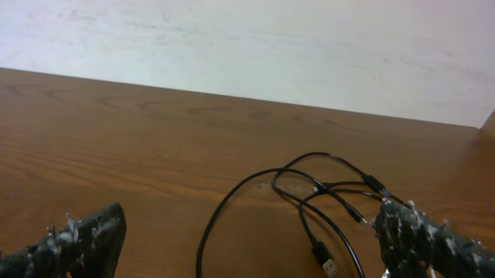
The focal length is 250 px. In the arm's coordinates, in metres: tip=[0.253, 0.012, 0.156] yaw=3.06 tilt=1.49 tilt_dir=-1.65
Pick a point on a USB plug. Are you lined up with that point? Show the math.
USB plug: pixel (326, 263)
Going straight down, the gripper lands: below the picture
Error right in the picture ~ 0.095 m
Error up in the picture ~ 0.094 m
Picture right, in the arm's axes = (cos(yaw), sin(yaw)) = (cos(3.06), sin(3.06)) = (-0.997, 0.082)
Picture up, in the arm's axes = (-sin(yaw), cos(yaw)) = (-0.082, -0.997)
Move = error right * picture right + error up * picture up = 0.095 * (-0.997, 0.082) + 0.094 * (-0.082, -0.997) = (-0.102, -0.086) m
Goal = tip + move = (0.253, 0.012) + (-0.102, -0.086) = (0.151, -0.074) m
Distance to move = sqrt((-0.102)**2 + (-0.086)**2) = 0.133 m
Lined up (within 0.02 m)? 0.133 >= 0.02, so no
